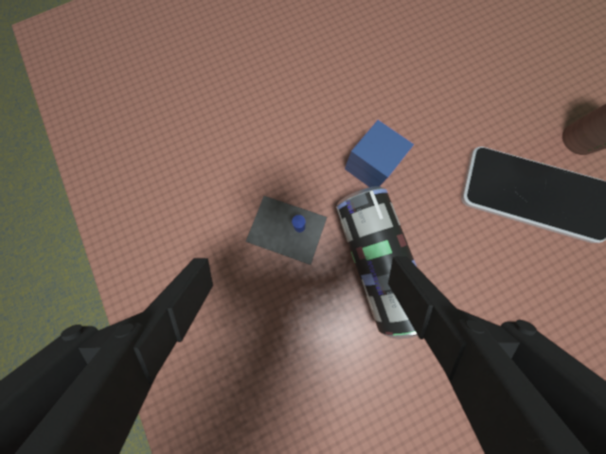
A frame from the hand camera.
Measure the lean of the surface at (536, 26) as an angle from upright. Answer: approx. 90°
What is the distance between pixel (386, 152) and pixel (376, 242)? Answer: approx. 4 inches
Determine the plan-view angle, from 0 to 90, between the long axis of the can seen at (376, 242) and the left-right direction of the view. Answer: approx. 73°
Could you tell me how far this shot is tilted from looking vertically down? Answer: approx. 10°
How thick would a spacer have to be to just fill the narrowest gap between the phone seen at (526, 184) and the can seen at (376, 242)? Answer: approx. 4 inches
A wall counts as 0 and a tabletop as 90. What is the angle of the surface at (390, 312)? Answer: approx. 52°
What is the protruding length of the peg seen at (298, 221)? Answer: approx. 1 inch
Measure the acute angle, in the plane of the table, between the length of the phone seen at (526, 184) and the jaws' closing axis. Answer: approx. 19°
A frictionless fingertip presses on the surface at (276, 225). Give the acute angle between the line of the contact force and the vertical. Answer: approx. 0°
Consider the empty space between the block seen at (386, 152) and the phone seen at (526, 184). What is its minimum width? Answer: approx. 3 inches
